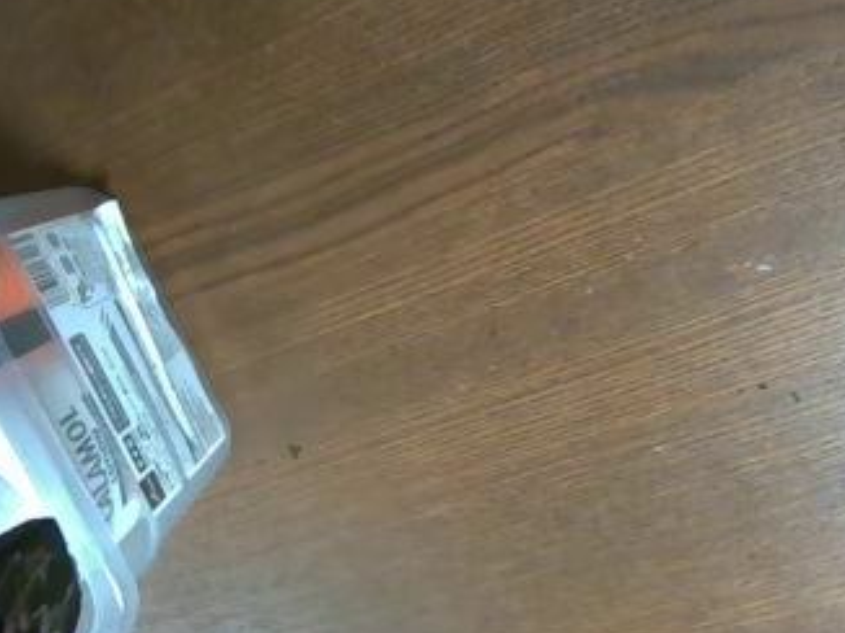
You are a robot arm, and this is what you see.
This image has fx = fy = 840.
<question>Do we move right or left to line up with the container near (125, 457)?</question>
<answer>left</answer>
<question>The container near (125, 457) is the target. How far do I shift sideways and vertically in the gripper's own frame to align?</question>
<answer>10.1 cm to the left, then 7.9 cm down</answer>
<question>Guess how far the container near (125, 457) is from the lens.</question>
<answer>roughly 23.9 cm</answer>
